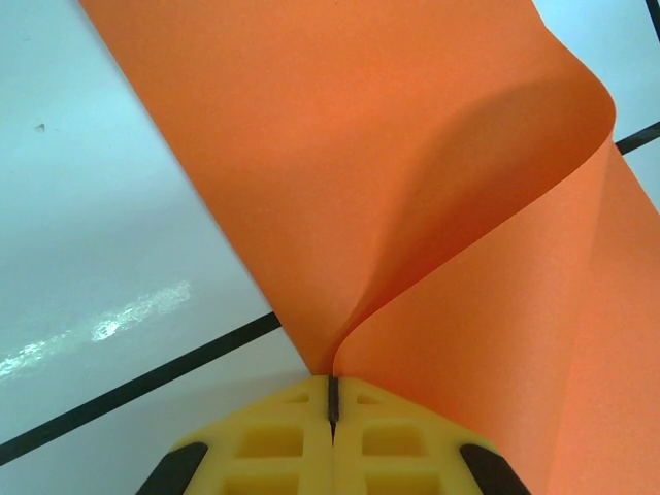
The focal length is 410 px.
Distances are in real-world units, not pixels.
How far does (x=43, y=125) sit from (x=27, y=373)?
5.2cm

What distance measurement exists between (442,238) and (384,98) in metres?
0.037

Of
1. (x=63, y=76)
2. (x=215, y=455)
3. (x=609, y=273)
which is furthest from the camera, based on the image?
(x=609, y=273)

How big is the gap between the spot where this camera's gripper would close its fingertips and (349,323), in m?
0.017

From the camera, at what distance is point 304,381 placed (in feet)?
0.287

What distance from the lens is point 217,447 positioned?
0.062m

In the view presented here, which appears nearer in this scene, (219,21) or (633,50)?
(219,21)

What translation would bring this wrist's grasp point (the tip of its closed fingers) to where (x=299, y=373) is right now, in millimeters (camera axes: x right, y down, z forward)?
(-8, -5, 2)

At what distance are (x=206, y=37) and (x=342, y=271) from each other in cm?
6.0

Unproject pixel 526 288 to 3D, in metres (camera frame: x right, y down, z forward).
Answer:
(0.044, 0.008, 0.089)

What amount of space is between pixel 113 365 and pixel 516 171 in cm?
10.6

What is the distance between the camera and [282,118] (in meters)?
0.093

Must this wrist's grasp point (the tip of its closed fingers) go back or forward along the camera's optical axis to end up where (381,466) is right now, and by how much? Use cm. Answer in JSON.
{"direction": "back", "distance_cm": 3.7}

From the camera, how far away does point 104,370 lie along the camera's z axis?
87 millimetres

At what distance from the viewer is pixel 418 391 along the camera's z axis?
0.295 ft

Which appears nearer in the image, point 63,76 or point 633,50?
point 63,76

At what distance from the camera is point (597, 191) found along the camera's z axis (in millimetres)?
101

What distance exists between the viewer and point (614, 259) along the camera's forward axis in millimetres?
108

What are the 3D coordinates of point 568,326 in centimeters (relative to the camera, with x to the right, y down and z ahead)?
(5.6, 1.8, 9.4)

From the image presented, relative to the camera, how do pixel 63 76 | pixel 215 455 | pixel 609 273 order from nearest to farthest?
pixel 215 455 < pixel 63 76 < pixel 609 273

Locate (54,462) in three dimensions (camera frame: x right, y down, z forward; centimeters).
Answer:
(-5.8, 4.5, 8.5)

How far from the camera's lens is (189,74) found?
8.9cm

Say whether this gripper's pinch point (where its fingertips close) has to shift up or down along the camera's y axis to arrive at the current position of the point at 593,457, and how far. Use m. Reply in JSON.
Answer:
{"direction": "down", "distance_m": 0.020}

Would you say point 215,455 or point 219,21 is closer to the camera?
point 215,455

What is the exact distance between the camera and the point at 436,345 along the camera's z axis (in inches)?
3.55

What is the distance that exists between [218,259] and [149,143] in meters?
0.029

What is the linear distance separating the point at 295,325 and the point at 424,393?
0.106ft
